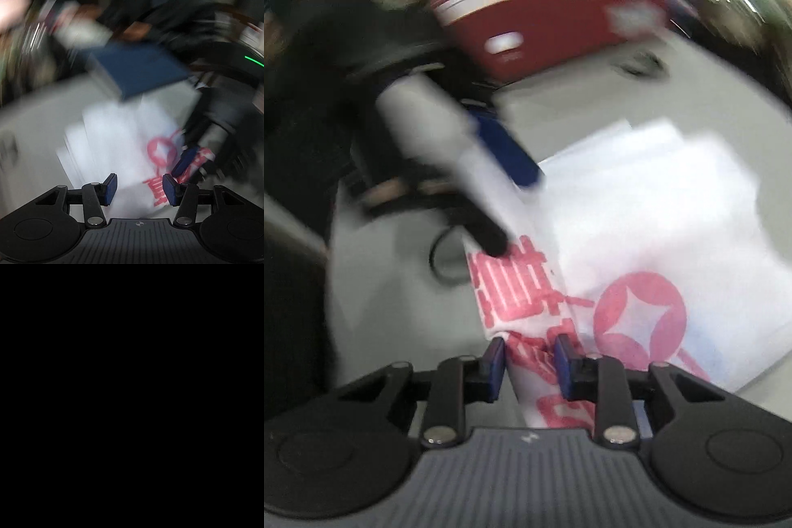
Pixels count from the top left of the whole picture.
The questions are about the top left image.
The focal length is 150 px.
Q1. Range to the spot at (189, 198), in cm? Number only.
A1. 7.7

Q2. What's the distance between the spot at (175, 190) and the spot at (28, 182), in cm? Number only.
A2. 28.8

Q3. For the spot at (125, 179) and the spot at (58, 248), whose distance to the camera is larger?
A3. spot at (125, 179)

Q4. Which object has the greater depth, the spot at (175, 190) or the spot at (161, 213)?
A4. spot at (161, 213)

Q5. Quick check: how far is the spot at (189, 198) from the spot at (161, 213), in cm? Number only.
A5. 17.8

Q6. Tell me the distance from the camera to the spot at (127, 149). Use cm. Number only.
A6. 28.8

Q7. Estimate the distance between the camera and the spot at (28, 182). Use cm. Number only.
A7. 24.4

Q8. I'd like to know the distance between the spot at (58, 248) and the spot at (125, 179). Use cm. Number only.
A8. 22.0

